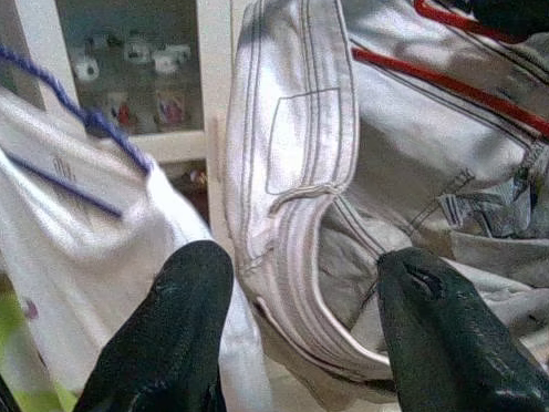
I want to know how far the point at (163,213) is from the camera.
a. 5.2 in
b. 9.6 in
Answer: b.
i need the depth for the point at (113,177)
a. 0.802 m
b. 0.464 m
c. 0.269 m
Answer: c.
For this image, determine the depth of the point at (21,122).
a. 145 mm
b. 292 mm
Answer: b.
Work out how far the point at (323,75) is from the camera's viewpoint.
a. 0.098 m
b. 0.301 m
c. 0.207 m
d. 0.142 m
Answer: b.
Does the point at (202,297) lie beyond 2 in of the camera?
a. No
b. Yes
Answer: b.
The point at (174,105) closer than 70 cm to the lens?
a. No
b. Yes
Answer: a.
